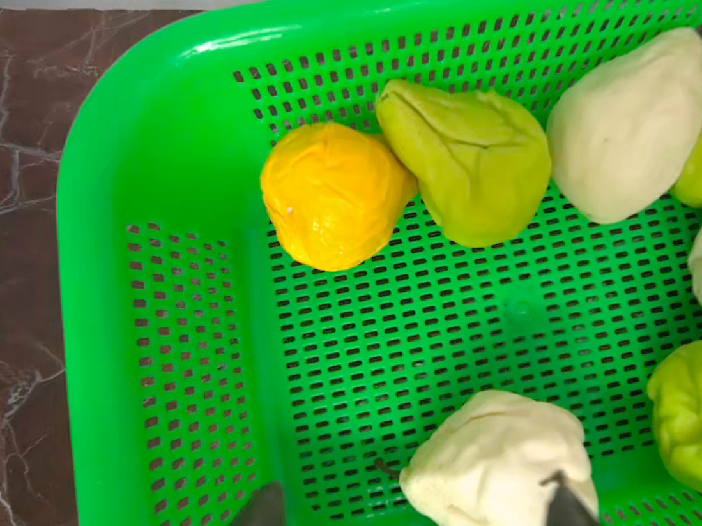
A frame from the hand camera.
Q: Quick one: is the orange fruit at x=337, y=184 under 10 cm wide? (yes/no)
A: Yes
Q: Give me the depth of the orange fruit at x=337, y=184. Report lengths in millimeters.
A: 191 mm
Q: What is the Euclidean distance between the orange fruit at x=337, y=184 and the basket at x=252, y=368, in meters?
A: 0.109 m
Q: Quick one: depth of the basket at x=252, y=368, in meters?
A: 0.232 m
